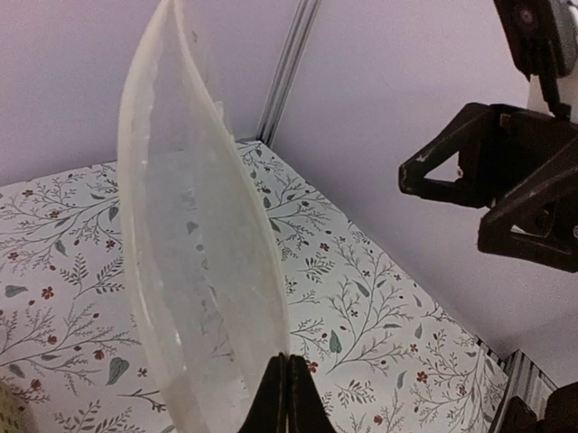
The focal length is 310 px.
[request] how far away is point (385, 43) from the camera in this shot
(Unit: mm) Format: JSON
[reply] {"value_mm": 483}
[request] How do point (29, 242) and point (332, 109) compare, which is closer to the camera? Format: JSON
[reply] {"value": "point (29, 242)"}
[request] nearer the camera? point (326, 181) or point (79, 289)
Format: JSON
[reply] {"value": "point (79, 289)"}
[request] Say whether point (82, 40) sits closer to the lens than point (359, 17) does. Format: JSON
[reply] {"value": true}
